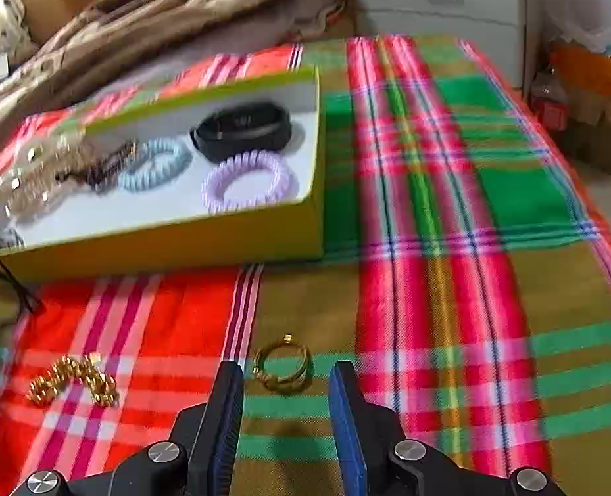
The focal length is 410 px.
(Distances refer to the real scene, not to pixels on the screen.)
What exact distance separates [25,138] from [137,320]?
40.8cm

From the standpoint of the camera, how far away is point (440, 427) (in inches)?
4.72

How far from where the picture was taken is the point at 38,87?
0.54 m

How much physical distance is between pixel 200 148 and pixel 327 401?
0.18 metres

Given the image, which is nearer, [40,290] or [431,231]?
[431,231]

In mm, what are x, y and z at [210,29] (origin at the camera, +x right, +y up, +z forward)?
(-161, 387, 623)

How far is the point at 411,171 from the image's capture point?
210mm

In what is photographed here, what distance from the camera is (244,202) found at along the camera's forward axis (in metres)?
0.21

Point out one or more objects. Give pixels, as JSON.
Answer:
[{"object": "small gold ring", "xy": [284, 362]}]

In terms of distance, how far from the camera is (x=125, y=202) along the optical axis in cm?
24.6

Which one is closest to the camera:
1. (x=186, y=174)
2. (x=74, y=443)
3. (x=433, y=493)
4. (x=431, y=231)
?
(x=433, y=493)

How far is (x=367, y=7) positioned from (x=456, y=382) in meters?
0.90

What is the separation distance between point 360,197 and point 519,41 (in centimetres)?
72.7

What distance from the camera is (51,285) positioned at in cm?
20.5

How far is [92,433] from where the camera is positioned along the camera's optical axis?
5.45 inches

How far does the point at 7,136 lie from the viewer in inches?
19.90

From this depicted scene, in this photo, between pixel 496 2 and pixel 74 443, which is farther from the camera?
pixel 496 2

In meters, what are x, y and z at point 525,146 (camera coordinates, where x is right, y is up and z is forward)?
(0.131, 0.061, 0.210)
